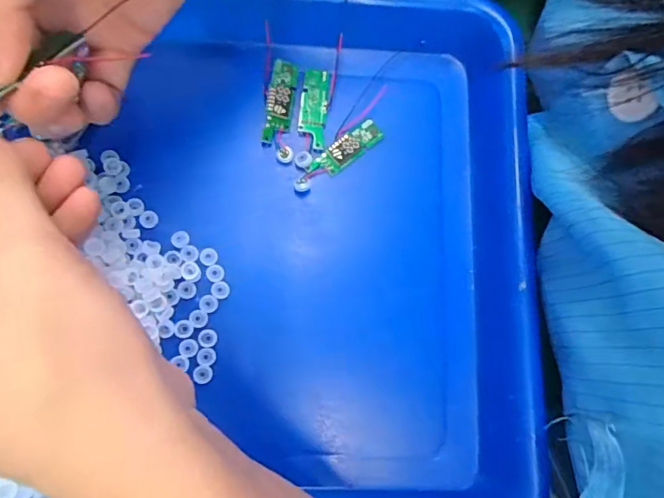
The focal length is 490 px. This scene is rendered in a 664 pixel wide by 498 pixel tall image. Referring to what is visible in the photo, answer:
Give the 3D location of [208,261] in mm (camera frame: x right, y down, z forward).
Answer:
(-56, 6, 220)

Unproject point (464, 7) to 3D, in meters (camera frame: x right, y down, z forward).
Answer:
(0.064, -0.116, 0.234)

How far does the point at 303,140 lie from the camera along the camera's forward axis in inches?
9.39

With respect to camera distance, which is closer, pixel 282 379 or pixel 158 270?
pixel 158 270

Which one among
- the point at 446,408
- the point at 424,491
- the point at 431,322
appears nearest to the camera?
the point at 424,491

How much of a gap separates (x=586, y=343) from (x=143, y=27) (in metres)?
0.20

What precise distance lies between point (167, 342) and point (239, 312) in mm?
61

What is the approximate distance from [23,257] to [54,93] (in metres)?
0.06

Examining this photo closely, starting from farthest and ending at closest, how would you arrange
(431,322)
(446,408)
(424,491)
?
(431,322), (446,408), (424,491)

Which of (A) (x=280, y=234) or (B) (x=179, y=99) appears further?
(A) (x=280, y=234)

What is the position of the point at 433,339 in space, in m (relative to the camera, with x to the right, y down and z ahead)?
(0.054, 0.048, 0.256)

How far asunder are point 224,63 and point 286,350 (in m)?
0.15

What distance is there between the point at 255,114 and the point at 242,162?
2.7cm

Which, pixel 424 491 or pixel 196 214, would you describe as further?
pixel 196 214

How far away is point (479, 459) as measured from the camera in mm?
214

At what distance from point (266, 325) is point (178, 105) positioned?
0.13 metres

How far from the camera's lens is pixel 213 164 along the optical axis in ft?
0.89

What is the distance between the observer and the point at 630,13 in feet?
0.57

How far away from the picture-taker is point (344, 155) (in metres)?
0.23

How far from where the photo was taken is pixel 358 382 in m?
0.25

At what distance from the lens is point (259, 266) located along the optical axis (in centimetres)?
27.7

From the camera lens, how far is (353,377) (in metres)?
0.25

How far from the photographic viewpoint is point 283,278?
0.908 ft
